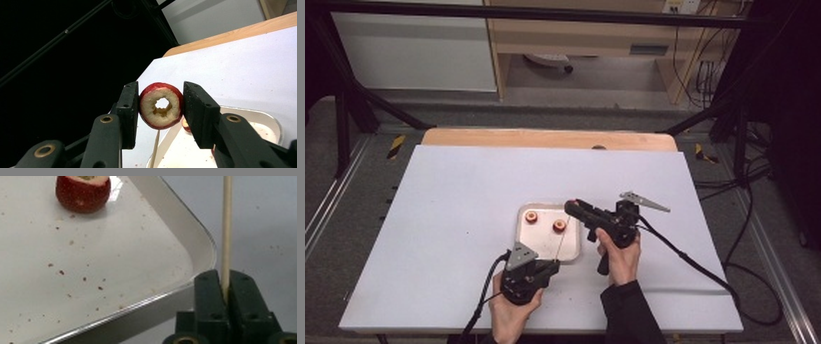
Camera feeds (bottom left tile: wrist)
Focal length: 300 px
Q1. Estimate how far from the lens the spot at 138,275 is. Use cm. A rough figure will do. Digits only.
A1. 17

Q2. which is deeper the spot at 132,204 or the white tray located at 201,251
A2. spot at 132,204

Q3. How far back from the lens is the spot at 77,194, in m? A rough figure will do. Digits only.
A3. 0.17

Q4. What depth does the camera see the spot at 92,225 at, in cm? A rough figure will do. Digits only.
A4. 18

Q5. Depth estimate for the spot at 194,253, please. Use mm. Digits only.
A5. 180

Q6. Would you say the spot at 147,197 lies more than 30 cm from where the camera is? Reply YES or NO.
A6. NO

